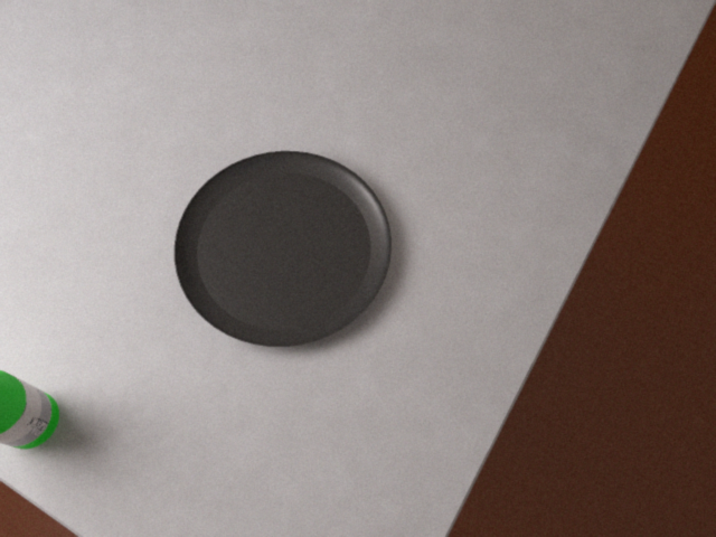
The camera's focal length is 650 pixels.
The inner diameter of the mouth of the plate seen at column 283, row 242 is 17.8 cm.
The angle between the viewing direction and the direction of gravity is 23 degrees.
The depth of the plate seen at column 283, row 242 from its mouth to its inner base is 0.9 cm.
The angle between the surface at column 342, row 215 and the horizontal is 0 degrees.
